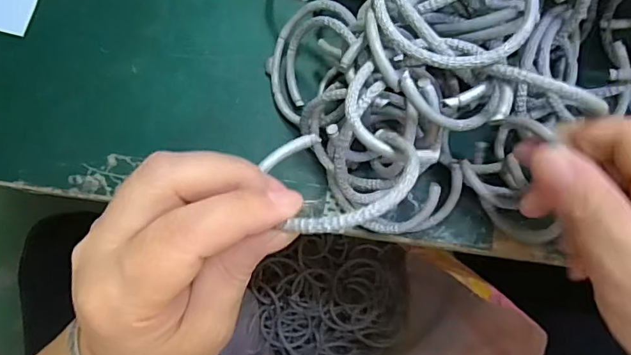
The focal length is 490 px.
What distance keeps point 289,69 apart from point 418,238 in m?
0.114

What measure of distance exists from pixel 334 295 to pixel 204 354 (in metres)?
0.453

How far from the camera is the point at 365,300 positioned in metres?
0.625

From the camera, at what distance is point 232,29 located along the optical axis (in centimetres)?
28.3

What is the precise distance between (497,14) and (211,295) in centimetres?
16.5

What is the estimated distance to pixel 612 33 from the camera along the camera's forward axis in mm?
288

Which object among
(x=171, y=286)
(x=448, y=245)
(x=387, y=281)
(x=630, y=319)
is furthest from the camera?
(x=387, y=281)

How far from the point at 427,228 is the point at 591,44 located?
0.139 meters

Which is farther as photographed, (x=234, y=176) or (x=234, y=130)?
(x=234, y=130)

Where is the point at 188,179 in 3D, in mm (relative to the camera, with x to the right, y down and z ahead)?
(-44, 1, 162)

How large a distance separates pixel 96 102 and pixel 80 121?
0.59 inches

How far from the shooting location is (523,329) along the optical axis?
346 mm

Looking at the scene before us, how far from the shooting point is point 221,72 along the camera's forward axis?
27.8 cm

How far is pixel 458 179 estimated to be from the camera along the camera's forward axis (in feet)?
0.839

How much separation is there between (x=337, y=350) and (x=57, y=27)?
49.9 centimetres

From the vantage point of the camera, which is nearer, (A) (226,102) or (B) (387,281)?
(A) (226,102)

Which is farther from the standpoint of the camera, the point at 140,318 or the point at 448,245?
the point at 448,245

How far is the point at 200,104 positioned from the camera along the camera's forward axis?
0.272 meters

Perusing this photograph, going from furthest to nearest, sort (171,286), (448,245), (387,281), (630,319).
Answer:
1. (387,281)
2. (448,245)
3. (630,319)
4. (171,286)

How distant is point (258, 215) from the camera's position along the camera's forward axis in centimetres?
15.9

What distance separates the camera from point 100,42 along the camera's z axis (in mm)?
273

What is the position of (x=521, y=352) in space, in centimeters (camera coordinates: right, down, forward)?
(13.1, 11.4, 34.1)

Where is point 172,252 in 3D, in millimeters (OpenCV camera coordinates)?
(-45, 24, 148)
